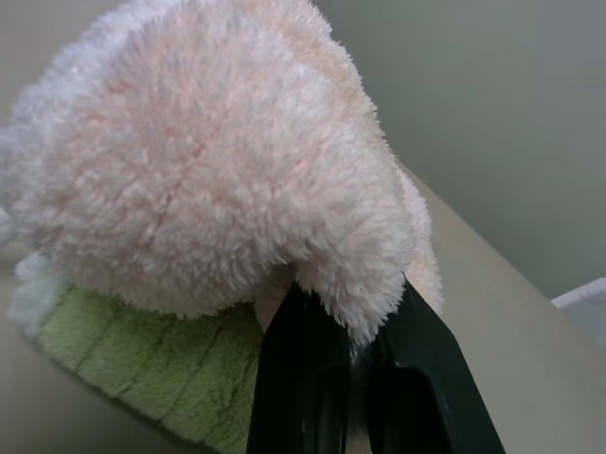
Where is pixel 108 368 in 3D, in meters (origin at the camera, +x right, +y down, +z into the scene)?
(-0.056, 0.040, 0.106)

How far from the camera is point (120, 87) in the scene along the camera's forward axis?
0.061 m

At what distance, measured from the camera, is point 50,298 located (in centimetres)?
10.8

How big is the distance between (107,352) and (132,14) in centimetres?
8.8

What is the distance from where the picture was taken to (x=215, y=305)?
7.0cm

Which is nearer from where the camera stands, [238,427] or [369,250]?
[369,250]

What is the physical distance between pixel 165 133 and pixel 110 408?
0.089 metres

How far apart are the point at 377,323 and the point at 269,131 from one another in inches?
1.45

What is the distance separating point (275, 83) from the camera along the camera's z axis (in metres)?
0.062

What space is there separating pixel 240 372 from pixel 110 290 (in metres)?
0.057

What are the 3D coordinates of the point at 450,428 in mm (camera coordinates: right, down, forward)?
(22, 30, 55)

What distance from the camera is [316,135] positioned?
6.2 centimetres

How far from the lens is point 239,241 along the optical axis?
61 mm

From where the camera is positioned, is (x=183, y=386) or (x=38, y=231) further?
(x=183, y=386)

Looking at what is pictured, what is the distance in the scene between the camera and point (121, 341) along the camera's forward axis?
0.106m

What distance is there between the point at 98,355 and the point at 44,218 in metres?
0.061

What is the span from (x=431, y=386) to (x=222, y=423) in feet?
0.243

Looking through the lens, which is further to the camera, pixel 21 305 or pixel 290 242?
pixel 21 305

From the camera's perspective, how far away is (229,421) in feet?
0.358

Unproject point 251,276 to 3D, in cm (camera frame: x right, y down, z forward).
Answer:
(-0.9, 0.8, 6.5)

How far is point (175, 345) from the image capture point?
109 mm
